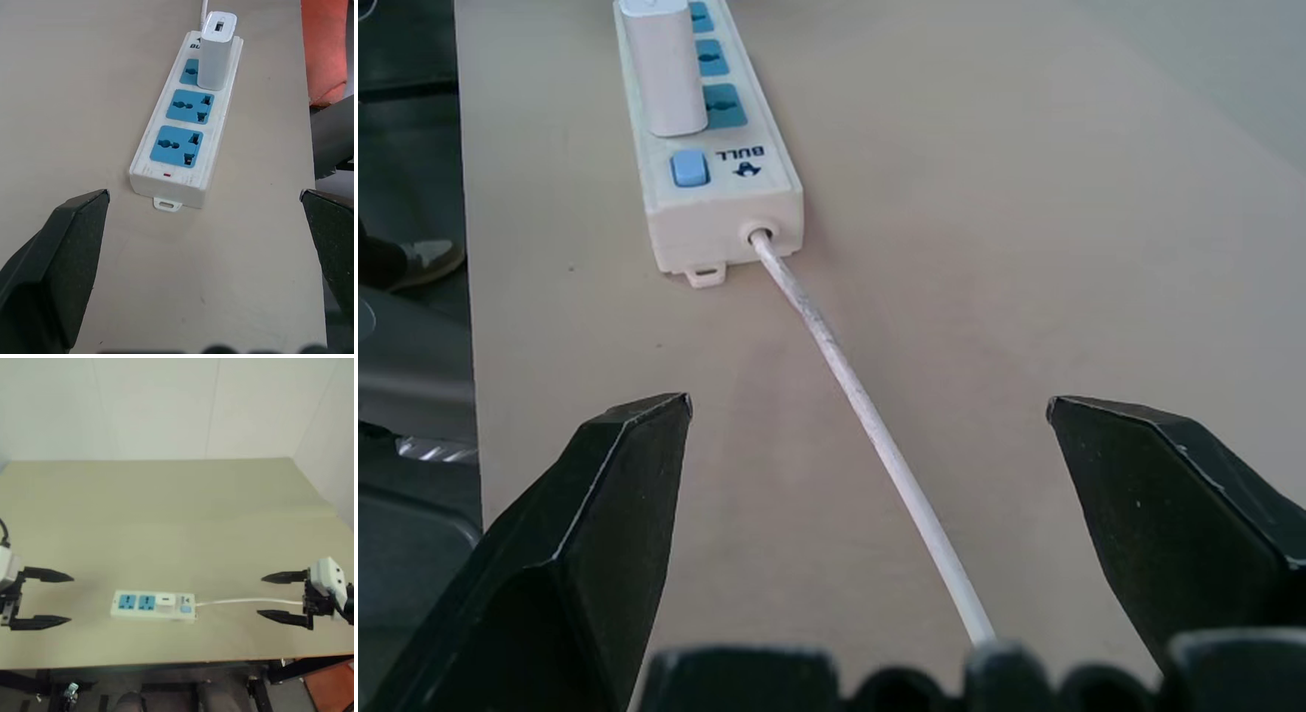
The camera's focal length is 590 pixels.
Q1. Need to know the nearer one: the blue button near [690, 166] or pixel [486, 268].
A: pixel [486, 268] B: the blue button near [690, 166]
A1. B

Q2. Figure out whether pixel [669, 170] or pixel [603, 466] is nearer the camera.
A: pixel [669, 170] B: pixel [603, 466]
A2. B

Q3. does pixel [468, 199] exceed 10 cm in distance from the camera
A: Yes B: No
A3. A

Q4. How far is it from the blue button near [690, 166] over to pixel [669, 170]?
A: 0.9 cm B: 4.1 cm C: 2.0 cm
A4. A

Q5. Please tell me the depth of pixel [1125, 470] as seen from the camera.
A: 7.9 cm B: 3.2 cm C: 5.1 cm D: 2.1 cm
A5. A

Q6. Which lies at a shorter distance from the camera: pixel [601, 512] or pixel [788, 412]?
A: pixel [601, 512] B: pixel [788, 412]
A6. A

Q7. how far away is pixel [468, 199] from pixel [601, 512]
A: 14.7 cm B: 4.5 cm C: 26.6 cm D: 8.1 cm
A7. C

